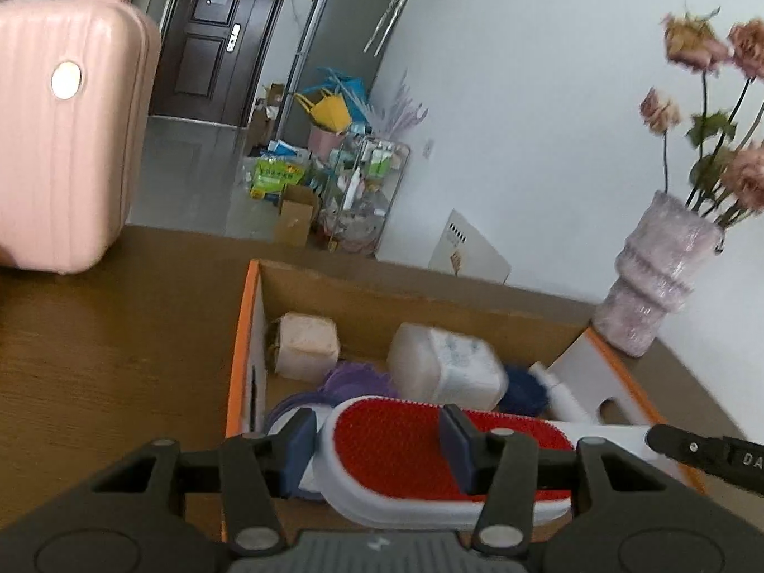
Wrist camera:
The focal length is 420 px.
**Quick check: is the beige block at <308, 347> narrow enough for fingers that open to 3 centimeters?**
Nope

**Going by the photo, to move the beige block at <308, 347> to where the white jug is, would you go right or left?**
Right

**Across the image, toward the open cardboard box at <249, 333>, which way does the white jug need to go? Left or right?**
Left

